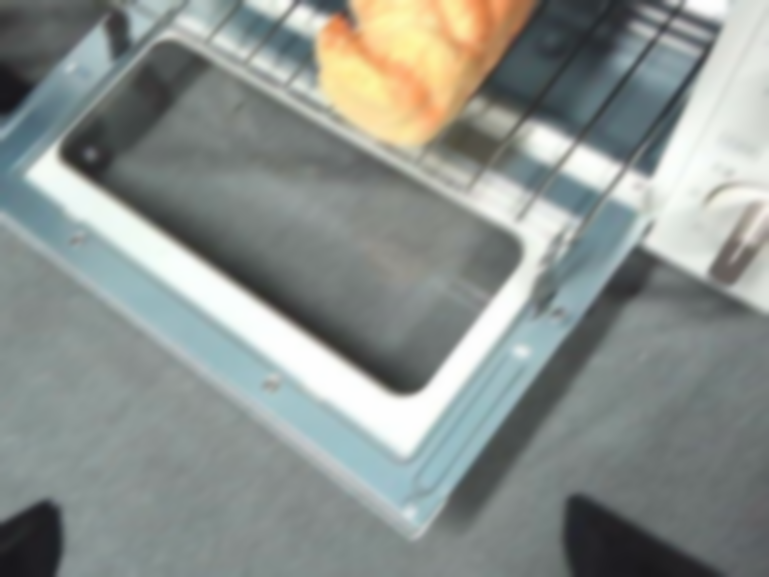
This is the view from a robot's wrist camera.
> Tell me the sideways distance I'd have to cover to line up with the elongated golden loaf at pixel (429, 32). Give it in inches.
1.6 right
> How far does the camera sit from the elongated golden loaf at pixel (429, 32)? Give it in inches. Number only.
10.1
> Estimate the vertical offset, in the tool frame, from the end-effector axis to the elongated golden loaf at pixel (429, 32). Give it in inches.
3.2 up
